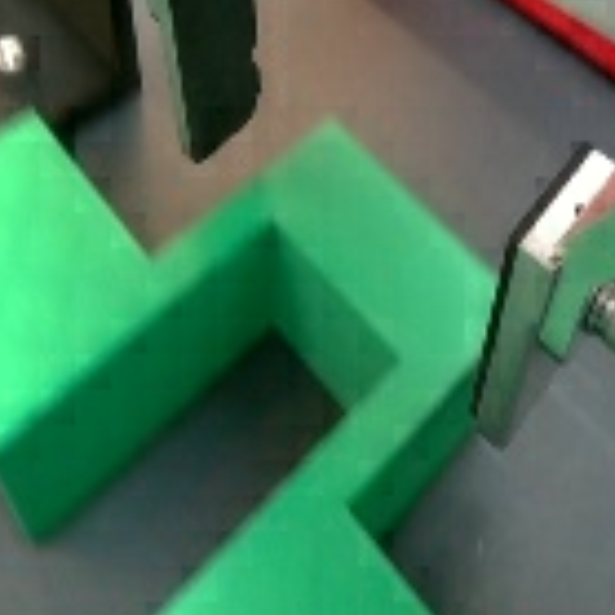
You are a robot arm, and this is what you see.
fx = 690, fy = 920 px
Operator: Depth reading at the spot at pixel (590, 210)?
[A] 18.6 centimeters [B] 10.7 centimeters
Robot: [B]
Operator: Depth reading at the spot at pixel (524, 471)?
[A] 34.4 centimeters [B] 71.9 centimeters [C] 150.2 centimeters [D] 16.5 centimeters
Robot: [D]
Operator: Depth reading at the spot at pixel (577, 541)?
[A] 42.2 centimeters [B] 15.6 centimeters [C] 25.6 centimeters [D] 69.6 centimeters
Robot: [B]
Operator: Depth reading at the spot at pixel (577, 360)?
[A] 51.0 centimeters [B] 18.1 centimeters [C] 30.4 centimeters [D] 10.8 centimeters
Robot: [B]
